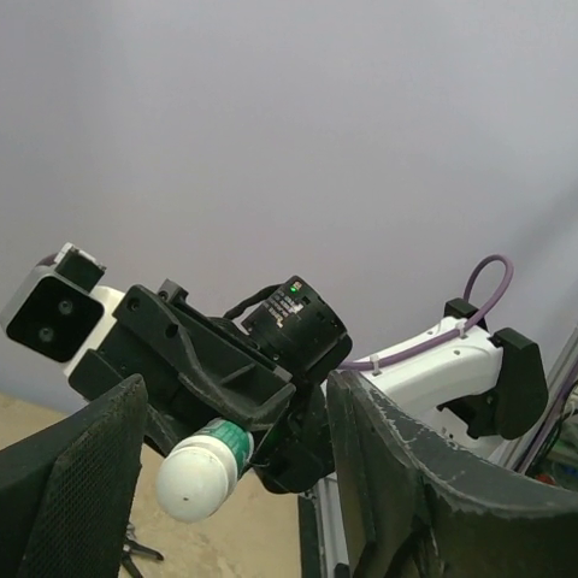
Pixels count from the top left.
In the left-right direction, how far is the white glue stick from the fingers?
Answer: 1 centimetre left
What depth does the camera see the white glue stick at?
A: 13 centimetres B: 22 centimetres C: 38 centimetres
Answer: A
